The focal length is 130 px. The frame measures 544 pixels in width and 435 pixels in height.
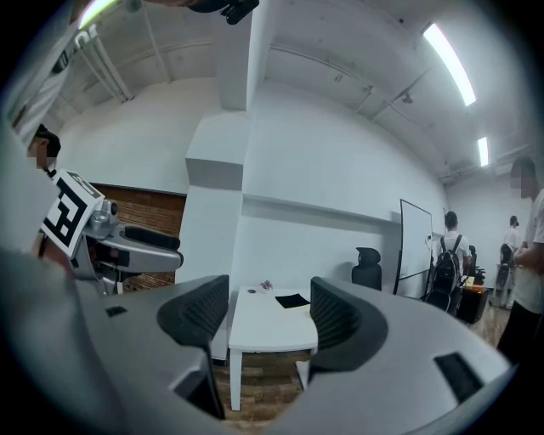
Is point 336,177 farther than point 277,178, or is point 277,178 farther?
point 336,177

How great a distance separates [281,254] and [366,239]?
1008 millimetres

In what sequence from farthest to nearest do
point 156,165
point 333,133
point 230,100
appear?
point 333,133 → point 156,165 → point 230,100

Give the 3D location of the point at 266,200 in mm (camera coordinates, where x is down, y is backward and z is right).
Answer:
(-125, -1051, -38)

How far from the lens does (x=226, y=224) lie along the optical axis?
86.1 centimetres

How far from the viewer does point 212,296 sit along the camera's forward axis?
0.072m

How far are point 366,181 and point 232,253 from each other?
4.855 ft

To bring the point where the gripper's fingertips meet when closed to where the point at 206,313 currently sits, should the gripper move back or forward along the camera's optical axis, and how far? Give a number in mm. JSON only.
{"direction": "back", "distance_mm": 43}

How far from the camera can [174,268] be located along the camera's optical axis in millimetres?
132

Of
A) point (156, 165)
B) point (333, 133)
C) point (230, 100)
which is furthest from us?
point (333, 133)

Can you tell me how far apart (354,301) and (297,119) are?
60.95 inches

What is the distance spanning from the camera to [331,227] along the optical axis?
46.91 inches

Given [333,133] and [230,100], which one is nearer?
[230,100]

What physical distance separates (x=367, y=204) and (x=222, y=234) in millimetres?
1371

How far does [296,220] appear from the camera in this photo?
114.2 centimetres

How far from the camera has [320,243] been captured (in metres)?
1.149

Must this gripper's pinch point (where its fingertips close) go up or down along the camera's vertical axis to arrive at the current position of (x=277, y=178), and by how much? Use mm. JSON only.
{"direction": "up", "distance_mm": 346}

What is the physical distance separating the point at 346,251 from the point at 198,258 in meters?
1.335

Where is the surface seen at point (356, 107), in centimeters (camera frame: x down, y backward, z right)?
(-157.8, -133.4, 124.9)

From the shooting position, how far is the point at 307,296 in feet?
2.826

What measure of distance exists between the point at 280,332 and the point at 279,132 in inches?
57.55

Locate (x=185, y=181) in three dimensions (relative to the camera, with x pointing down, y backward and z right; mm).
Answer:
(-273, -906, -687)

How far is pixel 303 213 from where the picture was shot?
1.161 meters

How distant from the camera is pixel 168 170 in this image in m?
0.893

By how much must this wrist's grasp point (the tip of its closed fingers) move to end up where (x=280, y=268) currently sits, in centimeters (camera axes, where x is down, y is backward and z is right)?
(41.1, -95.2, 9.2)

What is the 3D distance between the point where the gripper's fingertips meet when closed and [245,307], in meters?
0.729

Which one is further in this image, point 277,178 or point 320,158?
point 320,158
